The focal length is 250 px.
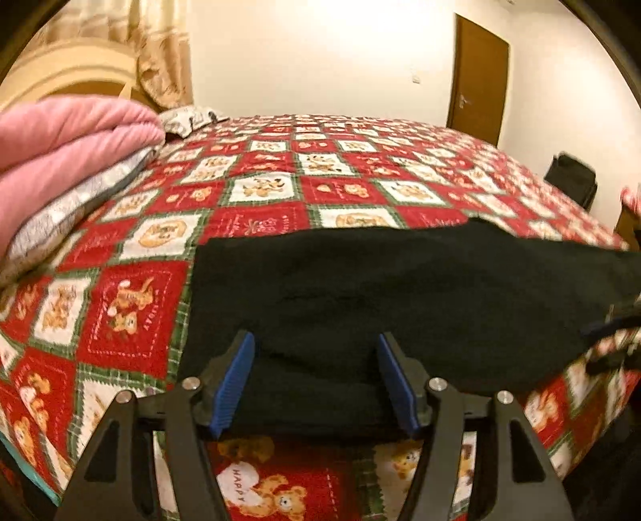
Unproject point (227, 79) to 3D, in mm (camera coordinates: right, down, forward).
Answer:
(-737, -1676, 1534)

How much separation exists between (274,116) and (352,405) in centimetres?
137.7

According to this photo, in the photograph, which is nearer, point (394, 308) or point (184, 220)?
point (394, 308)

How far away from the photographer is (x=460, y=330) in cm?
12.4

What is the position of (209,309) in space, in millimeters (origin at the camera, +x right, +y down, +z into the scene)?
(-59, 21, 131)

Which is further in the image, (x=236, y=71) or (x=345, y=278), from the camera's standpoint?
(x=236, y=71)

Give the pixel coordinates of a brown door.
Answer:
(479, 76)

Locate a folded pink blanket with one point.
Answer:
(68, 148)

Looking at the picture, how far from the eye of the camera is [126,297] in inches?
5.78

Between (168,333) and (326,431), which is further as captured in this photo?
(168,333)

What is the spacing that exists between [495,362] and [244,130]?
87.7 centimetres

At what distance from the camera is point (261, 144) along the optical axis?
48.3 centimetres

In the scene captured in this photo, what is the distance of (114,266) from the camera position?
169 millimetres

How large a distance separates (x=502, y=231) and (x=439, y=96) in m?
2.678

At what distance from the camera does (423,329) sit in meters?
0.126

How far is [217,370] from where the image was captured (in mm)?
81

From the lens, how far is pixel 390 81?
173.2 centimetres

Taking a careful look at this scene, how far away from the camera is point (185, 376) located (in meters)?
0.101

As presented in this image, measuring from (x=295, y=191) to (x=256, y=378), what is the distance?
0.223m
